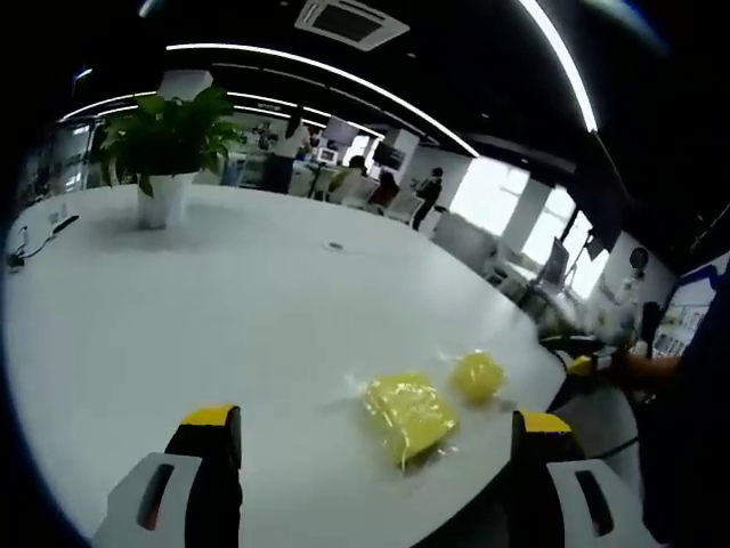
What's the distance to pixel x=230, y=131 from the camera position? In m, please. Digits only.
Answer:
0.41
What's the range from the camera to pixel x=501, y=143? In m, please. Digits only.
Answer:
3.31
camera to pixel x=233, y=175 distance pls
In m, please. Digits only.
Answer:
2.43
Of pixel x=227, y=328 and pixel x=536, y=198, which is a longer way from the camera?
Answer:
pixel x=536, y=198
